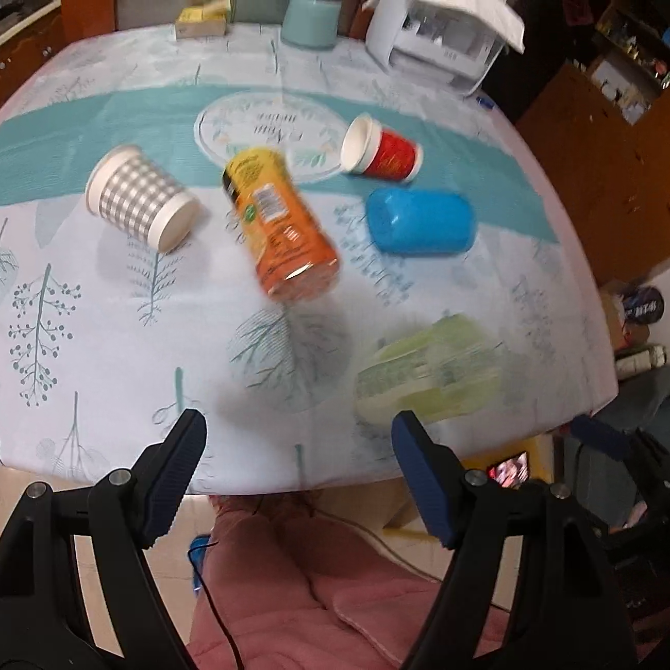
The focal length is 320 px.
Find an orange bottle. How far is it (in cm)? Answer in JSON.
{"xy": [280, 222], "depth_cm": 22.6}
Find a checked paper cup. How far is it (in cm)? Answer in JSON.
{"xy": [141, 199], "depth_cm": 21.4}
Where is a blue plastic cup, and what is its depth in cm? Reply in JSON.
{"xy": [422, 220], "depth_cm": 27.2}
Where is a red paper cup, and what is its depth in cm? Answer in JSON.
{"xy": [381, 150], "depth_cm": 29.9}
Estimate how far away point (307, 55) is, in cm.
46.2
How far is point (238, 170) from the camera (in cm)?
24.4
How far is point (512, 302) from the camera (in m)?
0.340
